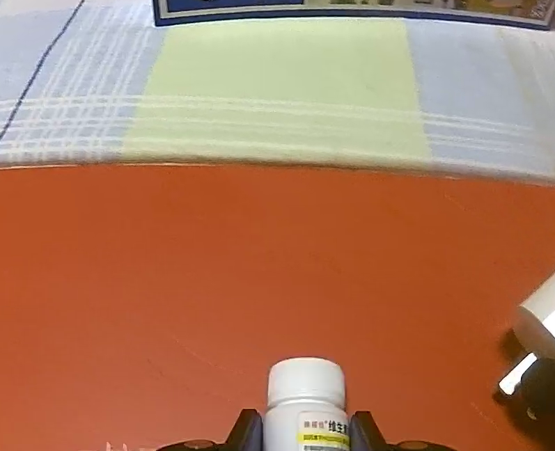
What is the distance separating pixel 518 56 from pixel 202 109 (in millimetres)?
209

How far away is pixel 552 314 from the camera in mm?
146

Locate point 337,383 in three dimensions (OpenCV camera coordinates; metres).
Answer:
(0.017, 0.046, 0.146)

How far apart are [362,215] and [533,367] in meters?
0.101

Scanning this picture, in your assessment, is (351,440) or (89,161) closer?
(351,440)

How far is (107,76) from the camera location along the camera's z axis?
27.3cm

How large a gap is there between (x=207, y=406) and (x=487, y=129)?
0.200 metres

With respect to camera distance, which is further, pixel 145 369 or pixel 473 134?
pixel 473 134

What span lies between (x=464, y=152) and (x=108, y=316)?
183mm

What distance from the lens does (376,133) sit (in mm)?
252

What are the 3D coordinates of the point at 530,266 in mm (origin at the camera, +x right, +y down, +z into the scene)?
(112, 16, 211)

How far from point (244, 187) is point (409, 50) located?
0.147 m

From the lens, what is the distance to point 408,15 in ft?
1.041

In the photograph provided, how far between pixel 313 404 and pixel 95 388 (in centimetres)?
8.4

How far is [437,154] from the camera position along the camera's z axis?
0.246m

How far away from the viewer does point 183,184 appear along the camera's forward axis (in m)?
0.230

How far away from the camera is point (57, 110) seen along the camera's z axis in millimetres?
258

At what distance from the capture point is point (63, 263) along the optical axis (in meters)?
0.204

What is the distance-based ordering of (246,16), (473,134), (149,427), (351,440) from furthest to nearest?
(246,16) > (473,134) > (149,427) > (351,440)

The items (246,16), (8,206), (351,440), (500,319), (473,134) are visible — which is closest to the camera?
(351,440)

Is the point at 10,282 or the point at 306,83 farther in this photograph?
the point at 306,83

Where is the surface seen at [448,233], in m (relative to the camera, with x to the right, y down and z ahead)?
(0.074, 0.002, 0.219)

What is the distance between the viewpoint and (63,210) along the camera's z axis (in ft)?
0.723
